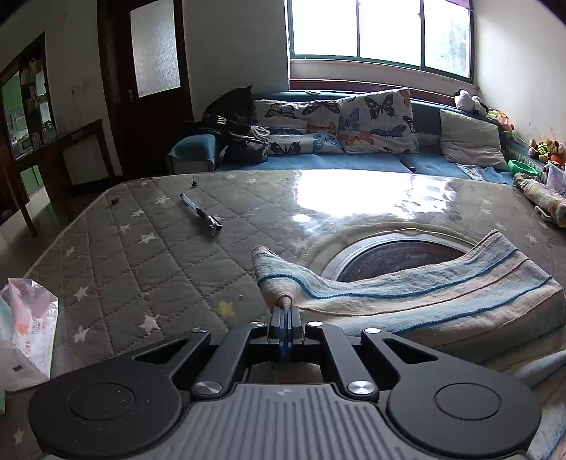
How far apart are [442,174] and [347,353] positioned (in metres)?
1.65

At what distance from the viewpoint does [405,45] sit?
1.89 metres

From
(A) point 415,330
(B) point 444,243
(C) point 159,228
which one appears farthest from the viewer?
(C) point 159,228

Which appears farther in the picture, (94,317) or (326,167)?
(326,167)

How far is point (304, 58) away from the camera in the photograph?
2.08 m

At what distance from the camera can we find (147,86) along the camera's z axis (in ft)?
6.29

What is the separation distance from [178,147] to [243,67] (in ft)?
3.12

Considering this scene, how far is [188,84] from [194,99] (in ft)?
0.46

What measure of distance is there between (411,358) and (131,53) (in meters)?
2.86

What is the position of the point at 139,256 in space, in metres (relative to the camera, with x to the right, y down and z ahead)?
(-0.190, 0.008, 0.303)

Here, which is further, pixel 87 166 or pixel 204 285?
pixel 87 166

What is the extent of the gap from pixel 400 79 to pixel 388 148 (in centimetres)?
118.6

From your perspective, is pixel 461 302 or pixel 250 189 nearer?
pixel 461 302

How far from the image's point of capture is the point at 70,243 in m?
0.34

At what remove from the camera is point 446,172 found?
138.5 cm

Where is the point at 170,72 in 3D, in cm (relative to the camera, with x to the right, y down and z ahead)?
(-108.0, -164.6, 185.7)

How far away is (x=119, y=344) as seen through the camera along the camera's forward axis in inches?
7.91

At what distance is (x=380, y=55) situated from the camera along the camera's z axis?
2019 mm

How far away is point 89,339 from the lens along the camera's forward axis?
20.0cm

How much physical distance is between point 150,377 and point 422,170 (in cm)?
165.0

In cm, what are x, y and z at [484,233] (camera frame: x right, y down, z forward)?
(29.9, -2.5, 31.5)

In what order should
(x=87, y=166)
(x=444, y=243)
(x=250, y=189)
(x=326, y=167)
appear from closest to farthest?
(x=444, y=243), (x=250, y=189), (x=326, y=167), (x=87, y=166)

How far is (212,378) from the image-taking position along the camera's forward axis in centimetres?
6.4
